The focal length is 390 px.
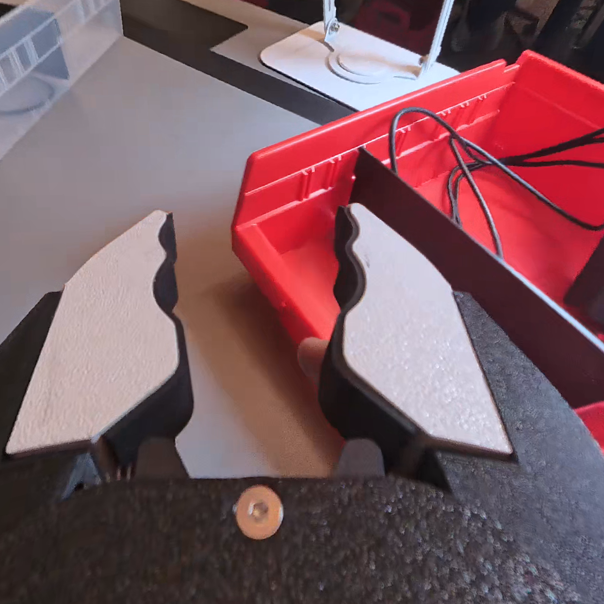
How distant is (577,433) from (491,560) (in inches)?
1.17

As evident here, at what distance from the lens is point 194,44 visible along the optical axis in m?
0.45

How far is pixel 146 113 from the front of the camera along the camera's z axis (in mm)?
373

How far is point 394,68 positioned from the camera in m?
0.46

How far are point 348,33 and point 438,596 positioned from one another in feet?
1.98

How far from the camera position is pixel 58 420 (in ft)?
0.21

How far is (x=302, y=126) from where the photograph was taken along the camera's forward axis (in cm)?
39.3

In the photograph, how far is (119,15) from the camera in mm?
418

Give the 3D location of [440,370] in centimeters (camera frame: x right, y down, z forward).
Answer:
(2.5, 1.1, 7.9)

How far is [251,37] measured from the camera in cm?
47.6

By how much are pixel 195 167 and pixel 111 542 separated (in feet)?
1.13

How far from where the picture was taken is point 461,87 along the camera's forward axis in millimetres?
293

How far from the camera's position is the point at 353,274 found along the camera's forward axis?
3.91 inches

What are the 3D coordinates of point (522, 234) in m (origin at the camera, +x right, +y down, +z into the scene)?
(0.183, -0.062, 0.347)

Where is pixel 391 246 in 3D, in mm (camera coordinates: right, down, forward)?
(24, -17, 109)
